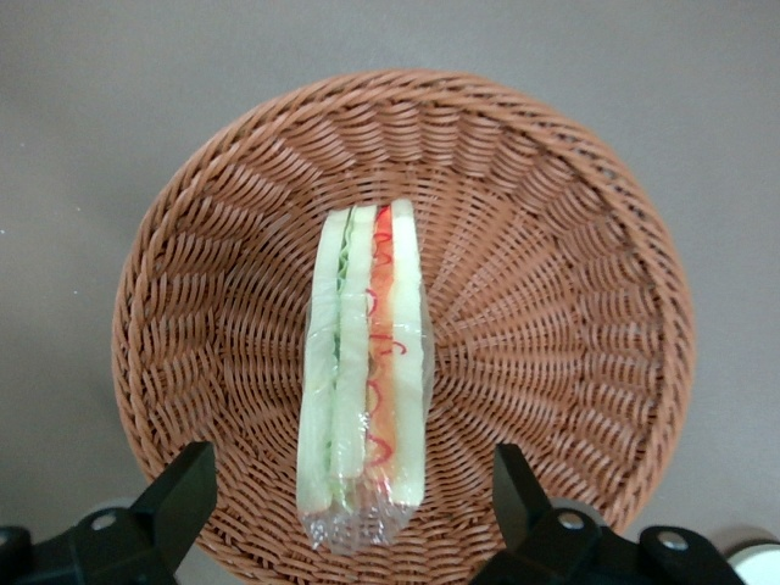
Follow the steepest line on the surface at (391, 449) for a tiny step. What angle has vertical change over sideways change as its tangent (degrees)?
38
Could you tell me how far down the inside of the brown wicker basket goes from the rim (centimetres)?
4.7
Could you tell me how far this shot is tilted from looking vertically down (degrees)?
9
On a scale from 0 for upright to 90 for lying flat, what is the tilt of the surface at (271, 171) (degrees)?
27
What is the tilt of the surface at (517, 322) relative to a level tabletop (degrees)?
2
